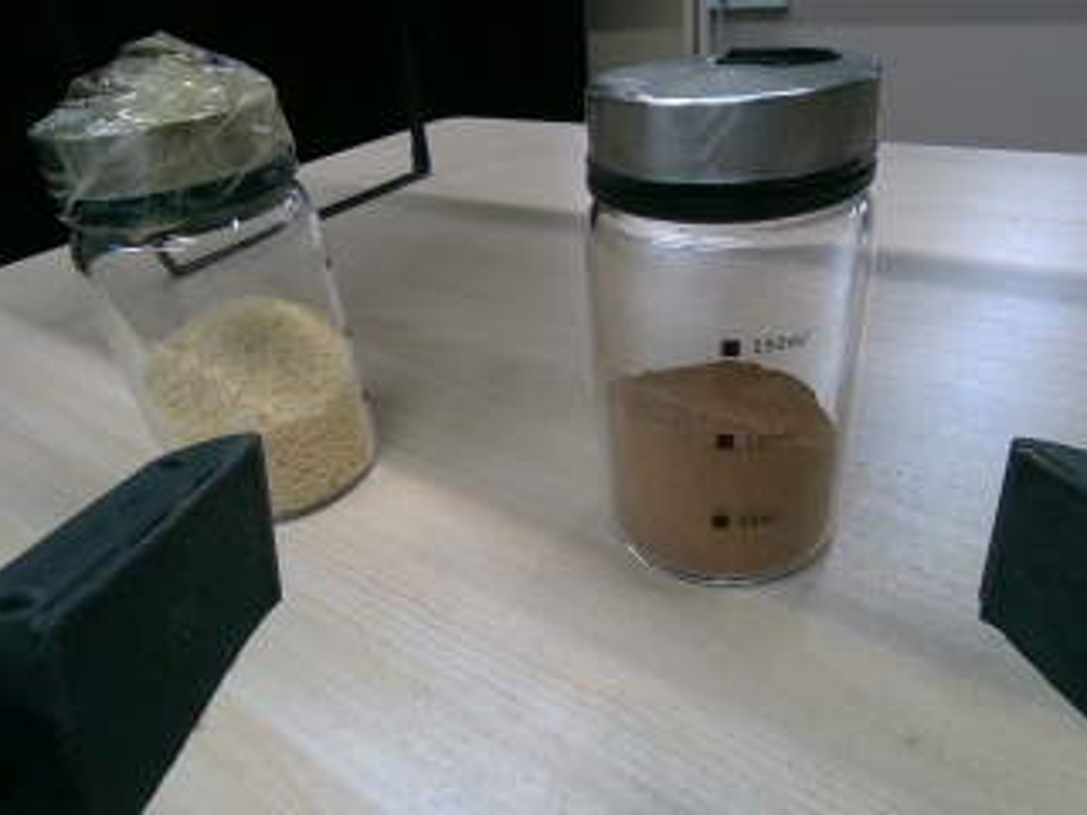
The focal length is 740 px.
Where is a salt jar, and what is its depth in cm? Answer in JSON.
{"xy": [164, 144], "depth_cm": 15.6}
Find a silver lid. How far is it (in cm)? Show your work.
Location: (755, 113)
Endpoints: (589, 115), (874, 115)
Size in the image = 874 - 589 = 285 px
Real size ≈ 5.0 cm
Distance = focal length * real size / size in the image = 740 * 5.0 / 285 = 13.0 cm
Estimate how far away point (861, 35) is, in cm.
146.3
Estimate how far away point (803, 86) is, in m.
0.121
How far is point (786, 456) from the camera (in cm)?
15.4
